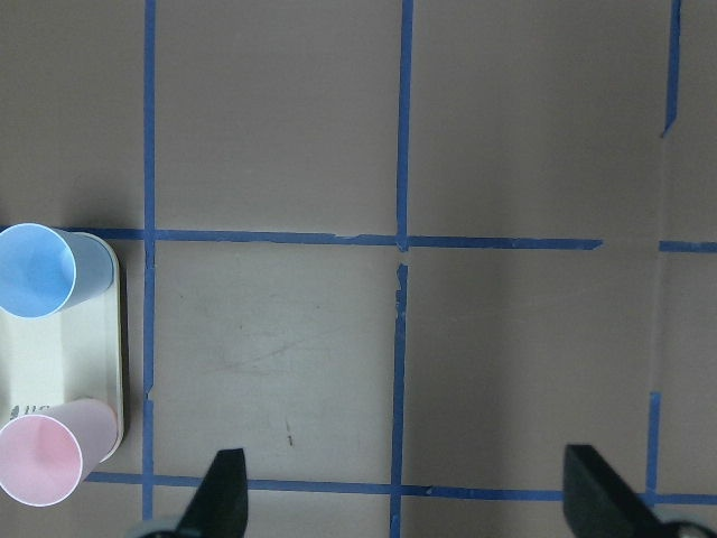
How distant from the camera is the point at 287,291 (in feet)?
1.623

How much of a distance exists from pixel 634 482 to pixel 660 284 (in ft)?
0.621

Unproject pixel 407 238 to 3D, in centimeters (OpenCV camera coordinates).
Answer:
(3.7, -2.8, 48.9)

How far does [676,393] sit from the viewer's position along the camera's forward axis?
48.9 centimetres

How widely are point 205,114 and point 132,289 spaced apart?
0.587 feet

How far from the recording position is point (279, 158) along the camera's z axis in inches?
19.22

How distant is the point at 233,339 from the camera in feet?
1.635

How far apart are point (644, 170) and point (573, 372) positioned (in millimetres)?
197

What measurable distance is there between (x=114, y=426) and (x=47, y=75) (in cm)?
33.5

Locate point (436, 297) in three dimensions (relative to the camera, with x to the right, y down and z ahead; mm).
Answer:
(65, 27, 491)

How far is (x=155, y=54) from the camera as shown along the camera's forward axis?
48.6cm

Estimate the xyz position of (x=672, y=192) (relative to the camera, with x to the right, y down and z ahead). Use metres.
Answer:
(0.280, -0.070, 0.480)

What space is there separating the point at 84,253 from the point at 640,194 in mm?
492

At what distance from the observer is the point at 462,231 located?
48.7cm

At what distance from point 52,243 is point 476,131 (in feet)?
1.300

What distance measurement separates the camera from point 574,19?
473 millimetres

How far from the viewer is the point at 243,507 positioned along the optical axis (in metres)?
0.131

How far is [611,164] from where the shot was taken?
1.574ft
